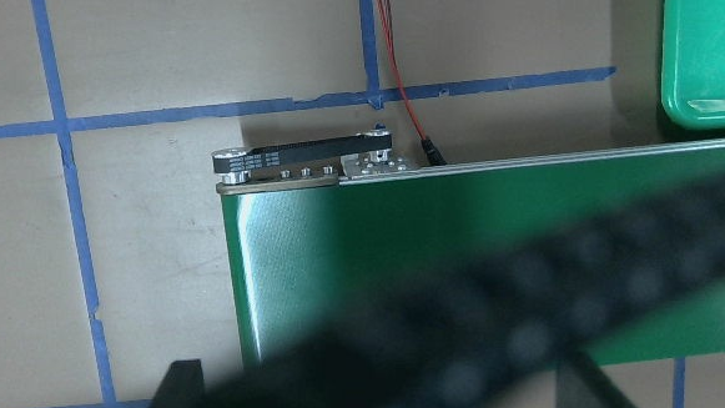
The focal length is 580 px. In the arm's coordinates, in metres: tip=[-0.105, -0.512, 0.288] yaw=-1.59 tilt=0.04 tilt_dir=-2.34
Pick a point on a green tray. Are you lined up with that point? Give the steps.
Green tray: pixel (693, 75)
Going straight down, the gripper lands at: (372, 361)
Gap right in the image ~ 0.272 m
Gap up in the image ~ 0.076 m
Image right, in the arm's axes = (cos(yaw), sin(yaw)) = (cos(-1.59), sin(-1.59)) = (-0.019, -1.000)
Image up, in the arm's axes = (-sin(yaw), cos(yaw)) = (1.000, -0.019)
Move = gap right * image right + gap up * image up = 0.272 * (-0.019, -1.000) + 0.076 * (1.000, -0.019) = (0.071, -0.273) m
Target = tip + move = (-0.105, -0.512) + (0.071, -0.273) = (-0.034, -0.785) m
Distance to move = sqrt(0.071**2 + (-0.273)**2) = 0.282 m
Lined up (within 0.02 m)? 0.282 >= 0.02, so no
